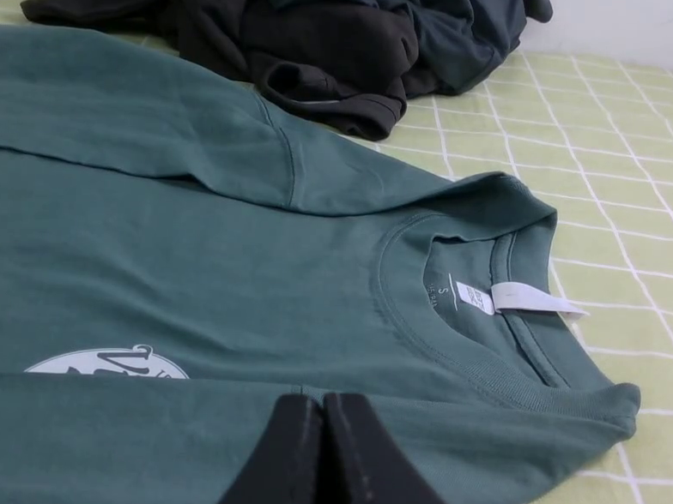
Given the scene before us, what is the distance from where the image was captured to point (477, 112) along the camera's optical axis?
0.615 meters

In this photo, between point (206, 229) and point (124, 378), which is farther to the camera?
point (206, 229)

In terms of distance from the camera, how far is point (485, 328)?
0.383m

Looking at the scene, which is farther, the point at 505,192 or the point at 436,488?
the point at 505,192

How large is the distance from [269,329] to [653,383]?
7.11 inches

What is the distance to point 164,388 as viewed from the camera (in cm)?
31.5

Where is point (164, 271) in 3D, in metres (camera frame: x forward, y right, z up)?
(0.383, -0.086, -0.010)

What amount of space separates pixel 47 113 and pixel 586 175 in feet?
1.194

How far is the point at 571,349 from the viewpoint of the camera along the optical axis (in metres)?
0.380

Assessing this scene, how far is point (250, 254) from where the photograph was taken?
0.406 m

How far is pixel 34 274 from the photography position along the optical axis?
36.5 centimetres

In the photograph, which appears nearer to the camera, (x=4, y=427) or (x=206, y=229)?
(x=4, y=427)

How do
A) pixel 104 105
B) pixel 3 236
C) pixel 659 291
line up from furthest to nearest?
pixel 104 105
pixel 659 291
pixel 3 236

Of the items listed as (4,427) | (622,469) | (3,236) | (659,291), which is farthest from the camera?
(659,291)

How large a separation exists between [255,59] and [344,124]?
91mm

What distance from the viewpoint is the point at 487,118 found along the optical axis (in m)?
0.608

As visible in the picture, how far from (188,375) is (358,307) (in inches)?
3.79

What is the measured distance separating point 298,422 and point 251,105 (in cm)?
43.1

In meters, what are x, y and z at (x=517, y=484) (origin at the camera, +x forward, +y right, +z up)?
(0.305, 0.069, -0.090)

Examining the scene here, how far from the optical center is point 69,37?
0.508 meters

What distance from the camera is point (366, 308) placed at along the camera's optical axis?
38.4cm

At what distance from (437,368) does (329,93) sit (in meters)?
0.263

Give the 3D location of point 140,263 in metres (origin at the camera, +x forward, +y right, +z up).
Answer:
(0.385, -0.098, -0.006)
